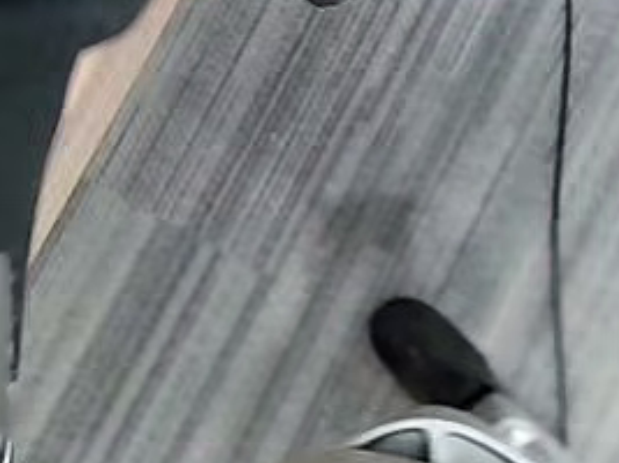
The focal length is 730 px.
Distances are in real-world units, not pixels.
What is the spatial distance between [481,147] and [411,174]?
0.064 metres

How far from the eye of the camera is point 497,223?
62.4cm

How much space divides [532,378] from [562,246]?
4.33 inches

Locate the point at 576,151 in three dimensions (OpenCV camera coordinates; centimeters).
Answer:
(22.4, -6.9, 61.8)

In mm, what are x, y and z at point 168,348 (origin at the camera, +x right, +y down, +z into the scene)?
(-124, 100, 655)

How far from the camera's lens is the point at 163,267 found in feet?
2.159

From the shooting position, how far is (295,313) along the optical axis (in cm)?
64.3

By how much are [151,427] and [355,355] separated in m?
0.188

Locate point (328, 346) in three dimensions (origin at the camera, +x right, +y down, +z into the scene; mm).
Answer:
(15, 95, 638)

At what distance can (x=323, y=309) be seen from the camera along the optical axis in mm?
640

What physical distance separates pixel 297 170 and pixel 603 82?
271 mm

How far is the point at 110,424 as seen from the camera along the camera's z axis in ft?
2.158

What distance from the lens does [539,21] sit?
62.4 cm

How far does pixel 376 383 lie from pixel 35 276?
32.0cm

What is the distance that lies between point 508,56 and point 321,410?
34.3 centimetres

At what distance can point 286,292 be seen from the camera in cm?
64.4

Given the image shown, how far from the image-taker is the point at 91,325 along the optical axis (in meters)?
0.664

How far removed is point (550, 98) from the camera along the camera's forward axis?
0.622 metres
